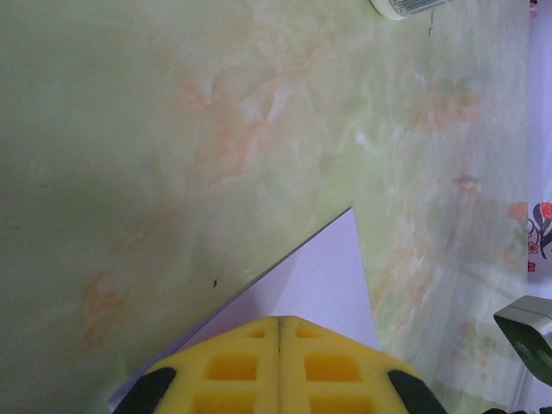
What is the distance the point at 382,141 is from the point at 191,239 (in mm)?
102

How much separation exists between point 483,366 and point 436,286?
0.17m

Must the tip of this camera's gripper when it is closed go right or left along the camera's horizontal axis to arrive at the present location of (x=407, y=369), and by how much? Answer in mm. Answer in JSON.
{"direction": "right", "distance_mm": 24}

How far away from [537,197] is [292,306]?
56.1 centimetres

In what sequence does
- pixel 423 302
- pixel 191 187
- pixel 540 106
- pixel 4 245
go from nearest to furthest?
pixel 4 245
pixel 191 187
pixel 423 302
pixel 540 106

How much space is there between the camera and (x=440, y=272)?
0.21m

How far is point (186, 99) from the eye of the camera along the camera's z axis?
78 millimetres

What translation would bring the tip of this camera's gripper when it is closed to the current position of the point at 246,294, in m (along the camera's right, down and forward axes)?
(-0.009, -0.006, -0.002)

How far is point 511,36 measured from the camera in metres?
0.35

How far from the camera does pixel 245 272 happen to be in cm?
9.3

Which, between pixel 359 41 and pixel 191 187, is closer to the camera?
pixel 191 187

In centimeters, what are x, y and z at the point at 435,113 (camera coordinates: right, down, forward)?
(9.3, -5.4, 19.5)

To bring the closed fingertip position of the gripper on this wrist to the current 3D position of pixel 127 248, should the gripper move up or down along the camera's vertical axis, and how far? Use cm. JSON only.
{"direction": "up", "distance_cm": 2.1}

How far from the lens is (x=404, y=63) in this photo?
16.3 centimetres

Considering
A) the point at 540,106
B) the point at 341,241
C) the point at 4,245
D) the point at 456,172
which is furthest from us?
the point at 540,106

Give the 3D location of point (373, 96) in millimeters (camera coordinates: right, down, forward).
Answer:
(40, -46, 141)

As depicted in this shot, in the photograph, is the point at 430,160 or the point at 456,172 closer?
the point at 430,160

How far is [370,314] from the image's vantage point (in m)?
0.14

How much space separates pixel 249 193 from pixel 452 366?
0.23 m

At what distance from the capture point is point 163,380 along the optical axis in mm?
60

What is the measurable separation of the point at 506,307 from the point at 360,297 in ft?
0.38

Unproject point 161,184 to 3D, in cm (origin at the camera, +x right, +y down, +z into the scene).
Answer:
(-2.5, -0.5, 7.4)

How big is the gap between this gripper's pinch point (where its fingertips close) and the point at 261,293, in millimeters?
7

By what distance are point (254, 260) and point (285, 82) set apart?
0.175 feet

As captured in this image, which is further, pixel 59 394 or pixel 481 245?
pixel 481 245

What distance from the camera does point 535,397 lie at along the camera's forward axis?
0.57m

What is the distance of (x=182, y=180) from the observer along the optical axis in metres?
0.08
